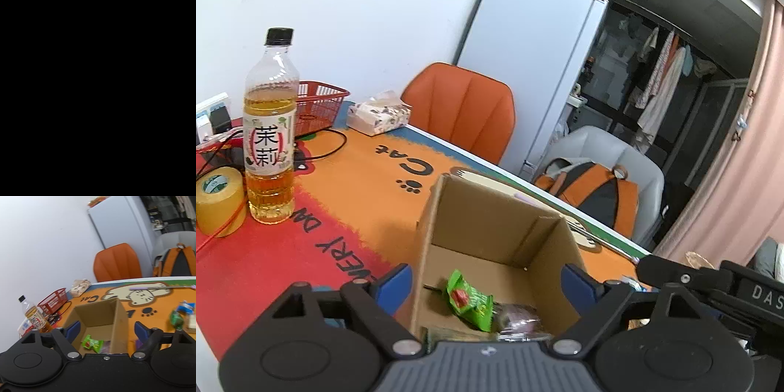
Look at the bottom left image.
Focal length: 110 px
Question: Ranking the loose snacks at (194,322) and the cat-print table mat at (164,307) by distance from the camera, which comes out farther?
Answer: The cat-print table mat

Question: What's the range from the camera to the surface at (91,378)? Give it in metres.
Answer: 0.04 m

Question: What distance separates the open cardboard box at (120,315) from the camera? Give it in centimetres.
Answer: 27 cm

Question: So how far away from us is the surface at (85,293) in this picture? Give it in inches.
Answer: 28 in

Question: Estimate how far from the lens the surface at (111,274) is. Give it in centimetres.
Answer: 118 cm

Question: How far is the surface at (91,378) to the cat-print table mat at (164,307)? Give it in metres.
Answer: 0.36 m

